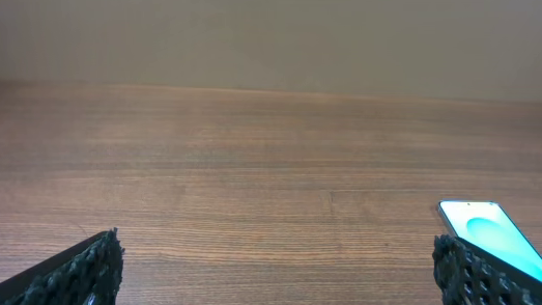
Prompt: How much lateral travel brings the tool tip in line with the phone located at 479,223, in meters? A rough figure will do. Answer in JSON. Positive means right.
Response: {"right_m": 0.20}

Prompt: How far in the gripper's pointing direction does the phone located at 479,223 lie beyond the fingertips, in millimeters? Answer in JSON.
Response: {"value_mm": 200}

